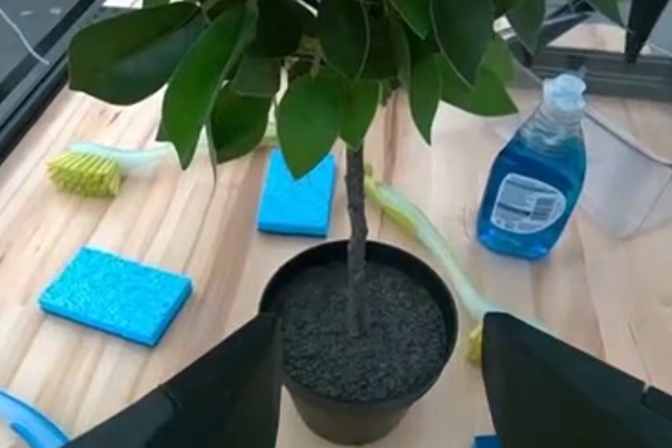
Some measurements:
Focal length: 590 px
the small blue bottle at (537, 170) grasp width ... 7 centimeters
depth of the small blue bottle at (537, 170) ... 46 centimeters
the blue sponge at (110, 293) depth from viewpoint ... 47 centimeters
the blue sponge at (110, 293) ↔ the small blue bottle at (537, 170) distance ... 35 centimeters
